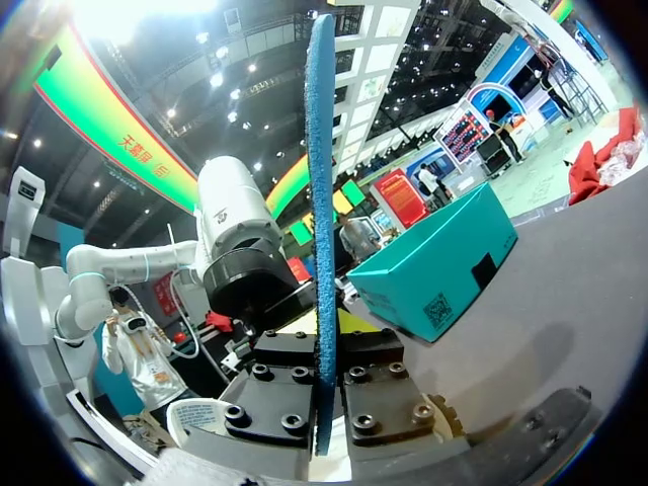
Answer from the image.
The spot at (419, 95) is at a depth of 7.46 m.
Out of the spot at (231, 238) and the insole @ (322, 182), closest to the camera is the insole @ (322, 182).
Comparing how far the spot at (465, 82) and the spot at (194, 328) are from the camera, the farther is the spot at (465, 82).
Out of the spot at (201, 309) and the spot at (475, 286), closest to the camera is the spot at (475, 286).
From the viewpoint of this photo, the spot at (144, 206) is 4.90 m away.
